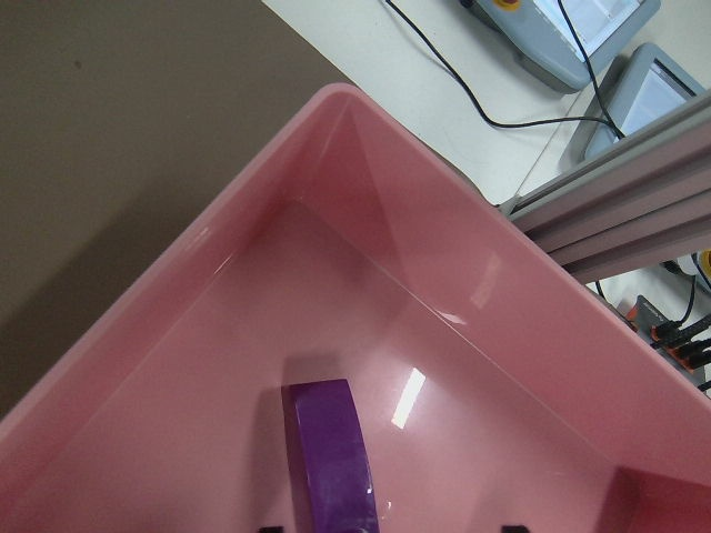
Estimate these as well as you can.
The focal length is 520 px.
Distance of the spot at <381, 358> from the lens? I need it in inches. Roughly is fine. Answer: Approx. 12 in.
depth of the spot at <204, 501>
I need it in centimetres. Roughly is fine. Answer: Approx. 25 cm.
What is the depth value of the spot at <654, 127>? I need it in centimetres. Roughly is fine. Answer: Approx. 24 cm.
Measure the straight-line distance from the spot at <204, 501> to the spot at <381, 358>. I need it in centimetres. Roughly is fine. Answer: Approx. 12 cm.
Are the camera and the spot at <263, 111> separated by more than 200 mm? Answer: Yes.
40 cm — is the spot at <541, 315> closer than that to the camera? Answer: Yes.
